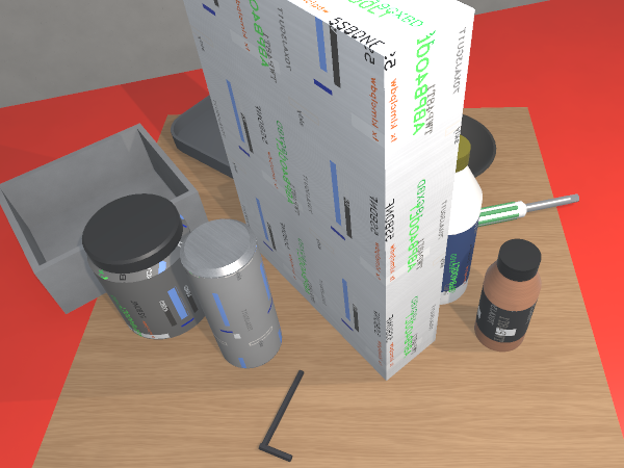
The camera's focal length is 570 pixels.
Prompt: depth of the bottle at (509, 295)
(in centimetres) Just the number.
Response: 41.1

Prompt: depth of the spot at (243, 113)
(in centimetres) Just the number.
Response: 40.5

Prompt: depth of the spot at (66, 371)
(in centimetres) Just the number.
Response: 50.0

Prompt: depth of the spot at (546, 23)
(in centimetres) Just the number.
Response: 79.7

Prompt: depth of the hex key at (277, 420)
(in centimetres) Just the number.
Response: 44.4

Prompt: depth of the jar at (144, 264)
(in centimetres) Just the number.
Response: 43.6

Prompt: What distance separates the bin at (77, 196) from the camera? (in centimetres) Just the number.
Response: 62.4

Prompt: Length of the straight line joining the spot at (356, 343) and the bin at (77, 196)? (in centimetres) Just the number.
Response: 34.8

